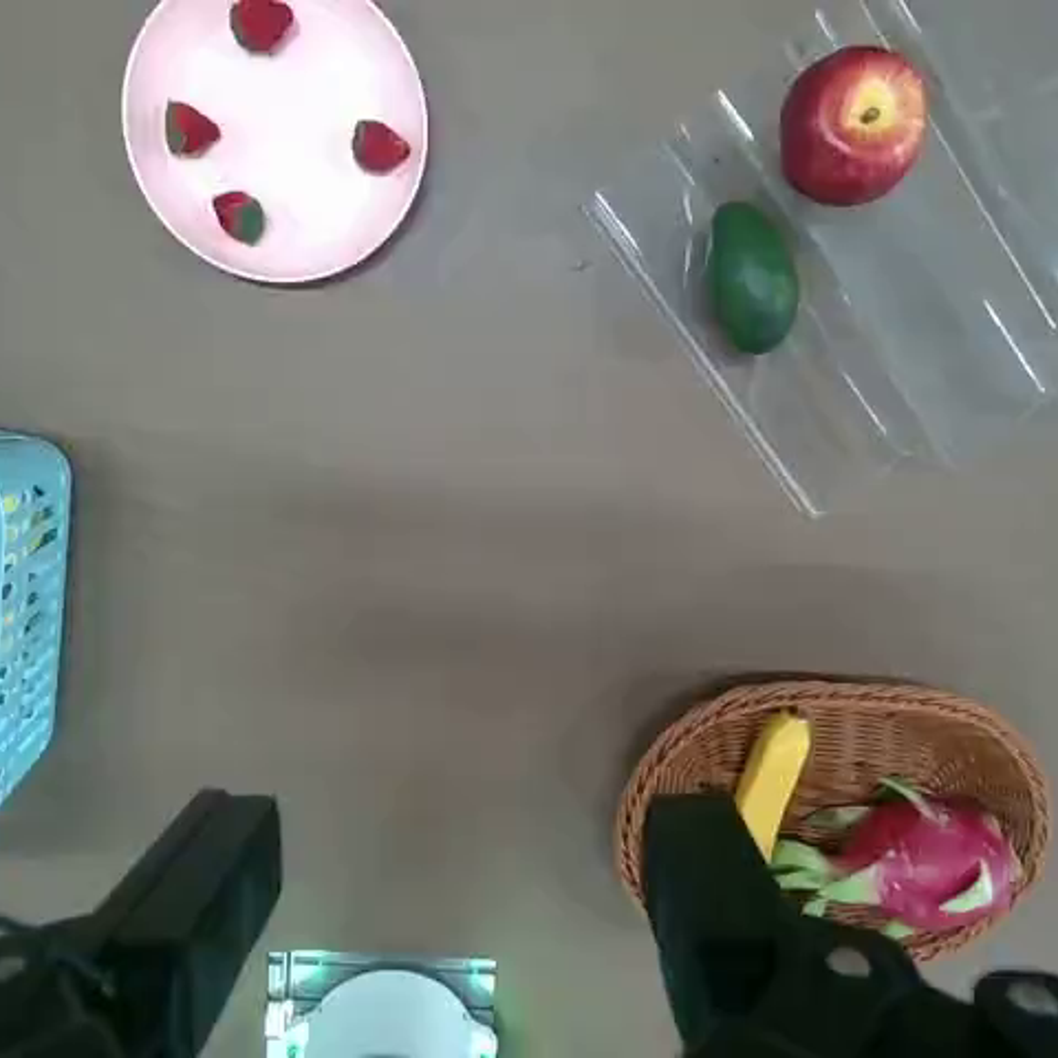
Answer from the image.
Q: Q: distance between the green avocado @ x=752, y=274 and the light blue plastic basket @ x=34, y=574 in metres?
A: Somewhere around 0.52 m.
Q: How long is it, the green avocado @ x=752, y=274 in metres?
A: Best guess, 0.10 m.
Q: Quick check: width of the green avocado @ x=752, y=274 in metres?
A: Something like 0.06 m.
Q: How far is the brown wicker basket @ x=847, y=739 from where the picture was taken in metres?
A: Depth: 0.70 m.
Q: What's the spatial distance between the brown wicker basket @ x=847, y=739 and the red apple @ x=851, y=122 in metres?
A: About 0.47 m, straight-line.
